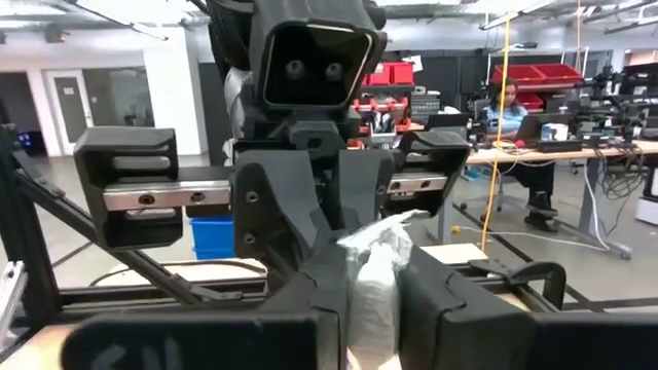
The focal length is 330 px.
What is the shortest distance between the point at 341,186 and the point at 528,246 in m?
2.826

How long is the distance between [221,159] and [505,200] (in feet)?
11.198

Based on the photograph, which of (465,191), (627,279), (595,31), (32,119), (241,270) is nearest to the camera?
(241,270)

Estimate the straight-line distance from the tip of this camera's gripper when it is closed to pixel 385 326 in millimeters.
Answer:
32

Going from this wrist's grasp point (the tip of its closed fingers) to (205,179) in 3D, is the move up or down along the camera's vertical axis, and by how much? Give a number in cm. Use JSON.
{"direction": "up", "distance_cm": 2.2}

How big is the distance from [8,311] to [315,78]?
556 mm

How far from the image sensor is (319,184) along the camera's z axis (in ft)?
0.528

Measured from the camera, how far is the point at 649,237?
8.360 feet

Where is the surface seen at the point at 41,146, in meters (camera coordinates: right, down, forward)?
(-4.388, -0.601, 4.971)

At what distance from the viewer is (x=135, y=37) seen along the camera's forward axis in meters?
4.842

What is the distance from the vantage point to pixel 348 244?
9.1 cm

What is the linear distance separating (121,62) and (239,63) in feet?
19.245

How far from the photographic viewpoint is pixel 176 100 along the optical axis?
502.5cm

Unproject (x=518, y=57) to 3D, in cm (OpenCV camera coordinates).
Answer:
(262.2, -179.8, 457.5)

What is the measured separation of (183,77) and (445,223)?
4.399 meters

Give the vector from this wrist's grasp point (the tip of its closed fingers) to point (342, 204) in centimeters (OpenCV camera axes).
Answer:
(-0.5, -1.1, 3.5)

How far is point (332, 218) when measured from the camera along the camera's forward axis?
147 millimetres

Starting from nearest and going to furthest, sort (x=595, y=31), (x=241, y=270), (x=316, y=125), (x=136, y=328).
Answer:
(x=136, y=328) → (x=316, y=125) → (x=241, y=270) → (x=595, y=31)

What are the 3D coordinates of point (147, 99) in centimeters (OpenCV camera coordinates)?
(-282.7, -134.1, 507.8)

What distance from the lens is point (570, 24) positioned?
4.536 metres

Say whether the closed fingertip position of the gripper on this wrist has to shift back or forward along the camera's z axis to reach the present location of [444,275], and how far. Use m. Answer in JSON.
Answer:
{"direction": "back", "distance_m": 0.038}

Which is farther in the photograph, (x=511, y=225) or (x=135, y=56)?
(x=135, y=56)

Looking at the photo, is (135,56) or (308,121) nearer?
(308,121)

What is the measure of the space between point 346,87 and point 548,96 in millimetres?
5129

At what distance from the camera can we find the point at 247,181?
13.8 cm

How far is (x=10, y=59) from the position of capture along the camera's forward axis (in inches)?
184.47

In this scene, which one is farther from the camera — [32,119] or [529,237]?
[32,119]
